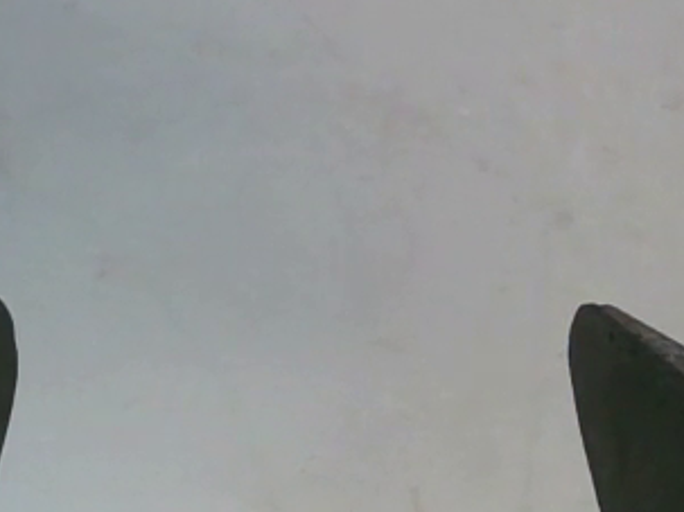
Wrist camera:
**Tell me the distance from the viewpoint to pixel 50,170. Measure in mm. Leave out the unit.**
206

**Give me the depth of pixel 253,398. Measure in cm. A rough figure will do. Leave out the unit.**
23

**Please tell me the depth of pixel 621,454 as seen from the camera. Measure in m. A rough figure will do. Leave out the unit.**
0.13

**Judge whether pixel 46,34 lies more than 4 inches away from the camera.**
Yes

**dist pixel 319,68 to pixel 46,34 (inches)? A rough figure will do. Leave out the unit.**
3

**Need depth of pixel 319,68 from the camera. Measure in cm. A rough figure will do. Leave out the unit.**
24

